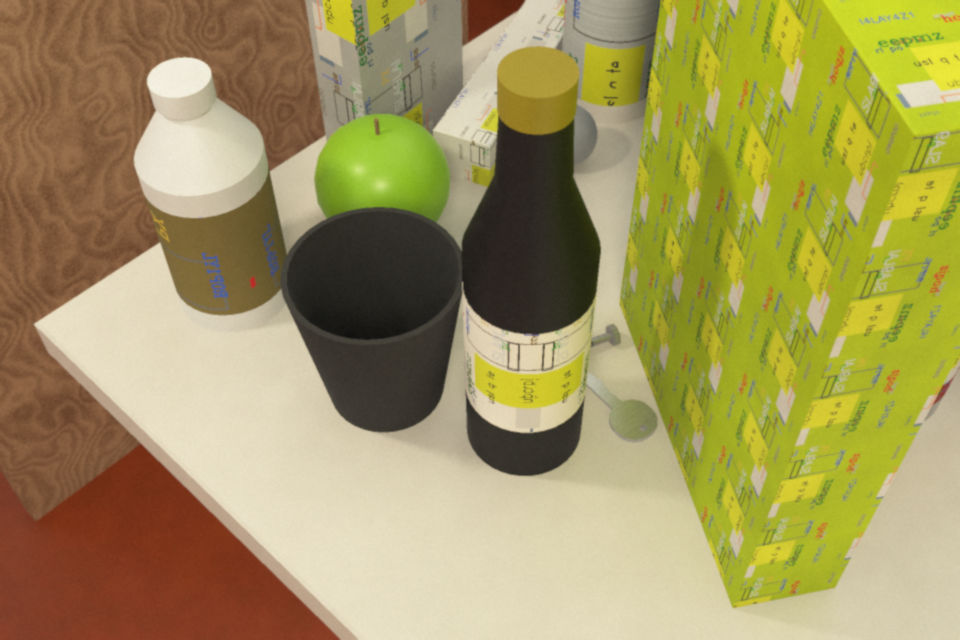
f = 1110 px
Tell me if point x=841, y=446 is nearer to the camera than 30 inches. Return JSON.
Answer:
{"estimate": true}
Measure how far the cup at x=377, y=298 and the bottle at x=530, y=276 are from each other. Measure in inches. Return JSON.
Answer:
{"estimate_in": 6.4}
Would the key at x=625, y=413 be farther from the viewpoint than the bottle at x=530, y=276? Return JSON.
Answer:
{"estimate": true}
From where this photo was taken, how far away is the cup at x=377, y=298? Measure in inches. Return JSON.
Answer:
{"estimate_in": 23.5}
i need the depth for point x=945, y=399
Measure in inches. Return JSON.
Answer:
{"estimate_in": 23.4}
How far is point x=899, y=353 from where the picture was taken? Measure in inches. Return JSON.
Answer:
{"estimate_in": 14.8}
